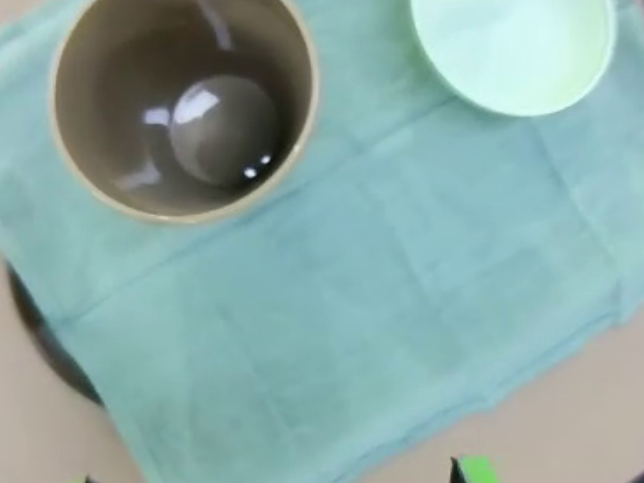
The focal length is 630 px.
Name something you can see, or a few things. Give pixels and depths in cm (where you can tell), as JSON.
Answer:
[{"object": "mint bowl", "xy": [513, 9], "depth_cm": 32.4}, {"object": "mat", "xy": [360, 276], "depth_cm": 36.3}, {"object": "upright tan cup", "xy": [180, 88]}]

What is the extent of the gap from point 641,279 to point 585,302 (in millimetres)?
47

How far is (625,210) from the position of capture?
36.1 centimetres

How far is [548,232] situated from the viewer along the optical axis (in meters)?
0.365

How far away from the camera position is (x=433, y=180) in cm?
36.1

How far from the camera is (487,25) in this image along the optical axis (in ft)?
1.075

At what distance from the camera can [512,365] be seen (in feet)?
1.195

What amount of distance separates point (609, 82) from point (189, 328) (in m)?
0.296

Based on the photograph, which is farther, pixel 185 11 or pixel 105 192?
pixel 185 11

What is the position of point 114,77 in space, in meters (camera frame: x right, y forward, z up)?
(-0.084, 0.243, 0.067)

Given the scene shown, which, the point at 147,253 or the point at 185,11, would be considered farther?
the point at 147,253

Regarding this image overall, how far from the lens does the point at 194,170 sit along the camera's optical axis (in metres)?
0.352

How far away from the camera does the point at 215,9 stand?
0.232m

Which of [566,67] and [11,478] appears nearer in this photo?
[566,67]

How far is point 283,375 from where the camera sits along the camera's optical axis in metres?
0.363

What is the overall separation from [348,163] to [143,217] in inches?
7.18

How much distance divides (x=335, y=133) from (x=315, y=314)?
0.343ft

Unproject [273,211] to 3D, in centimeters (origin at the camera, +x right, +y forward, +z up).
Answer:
(-2.7, 35.6, 1.7)
